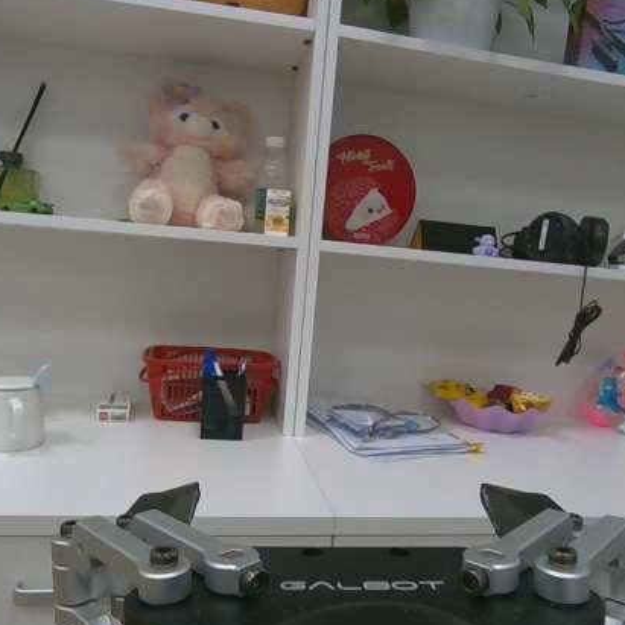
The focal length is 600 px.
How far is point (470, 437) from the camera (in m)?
1.16
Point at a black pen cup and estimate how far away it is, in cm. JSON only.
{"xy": [222, 403], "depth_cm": 98.7}
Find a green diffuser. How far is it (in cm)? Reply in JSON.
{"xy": [12, 180], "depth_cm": 108.0}
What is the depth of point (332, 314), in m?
1.28
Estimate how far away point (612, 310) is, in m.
1.39
